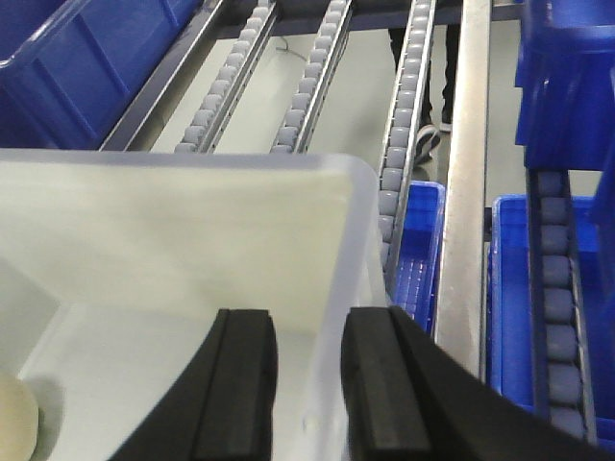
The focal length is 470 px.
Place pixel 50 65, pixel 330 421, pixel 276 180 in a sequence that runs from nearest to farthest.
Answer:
pixel 330 421 < pixel 276 180 < pixel 50 65

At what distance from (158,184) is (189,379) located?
0.220 metres

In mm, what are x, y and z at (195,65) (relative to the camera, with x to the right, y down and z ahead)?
(-175, -235, 764)

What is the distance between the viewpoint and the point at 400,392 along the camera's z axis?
0.279ft

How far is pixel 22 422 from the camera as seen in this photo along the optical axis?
1.243ft

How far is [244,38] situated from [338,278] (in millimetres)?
641

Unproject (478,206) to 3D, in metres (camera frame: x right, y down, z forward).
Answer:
(0.160, -0.006, 0.443)

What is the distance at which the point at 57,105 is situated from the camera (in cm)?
62.3

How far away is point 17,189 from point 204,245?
13.4 cm

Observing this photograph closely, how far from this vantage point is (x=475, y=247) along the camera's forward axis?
0.419m

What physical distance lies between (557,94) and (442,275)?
0.597 feet

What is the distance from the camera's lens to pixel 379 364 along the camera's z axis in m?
0.093

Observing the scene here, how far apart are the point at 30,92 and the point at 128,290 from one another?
306 millimetres

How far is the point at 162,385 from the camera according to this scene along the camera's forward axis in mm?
416

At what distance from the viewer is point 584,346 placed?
0.370 meters

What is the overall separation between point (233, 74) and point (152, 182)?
449 mm

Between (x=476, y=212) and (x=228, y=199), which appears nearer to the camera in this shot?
(x=228, y=199)

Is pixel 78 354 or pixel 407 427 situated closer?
pixel 407 427

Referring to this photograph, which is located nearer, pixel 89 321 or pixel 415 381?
pixel 415 381

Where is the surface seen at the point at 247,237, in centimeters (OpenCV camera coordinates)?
(-3.9, 1.7, 32.1)

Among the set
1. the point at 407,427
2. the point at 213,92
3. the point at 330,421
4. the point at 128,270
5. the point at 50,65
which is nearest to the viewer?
the point at 407,427

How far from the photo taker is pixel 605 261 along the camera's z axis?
0.410 m

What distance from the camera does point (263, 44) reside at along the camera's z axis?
0.771 m
